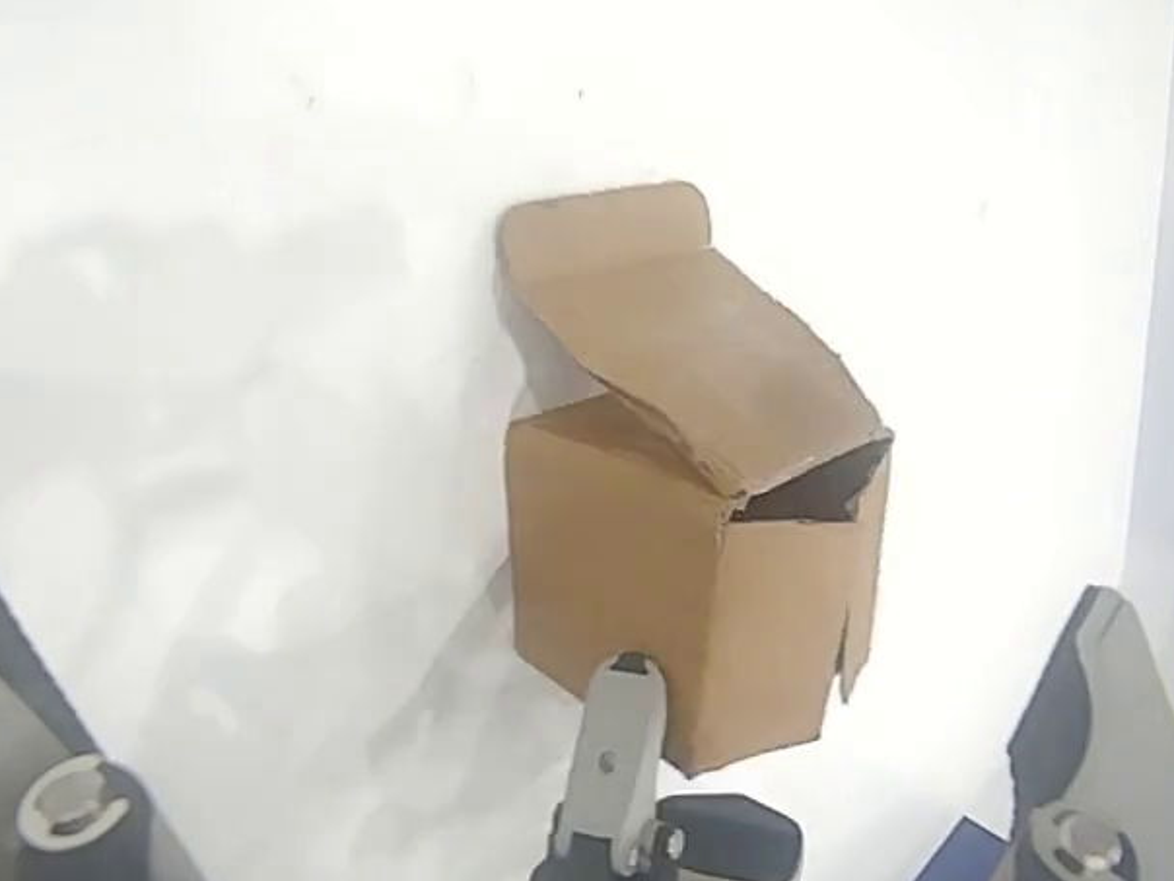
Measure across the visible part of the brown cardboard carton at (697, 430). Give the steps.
Physical span ≈ 17.1 cm
Opposite edges: (691, 185), (706, 768)
Span in pixels = √((706 - 691)² + (768 - 185)²) = 583 px
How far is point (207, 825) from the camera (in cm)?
25.3
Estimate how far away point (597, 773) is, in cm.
24.1
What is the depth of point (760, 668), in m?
0.249
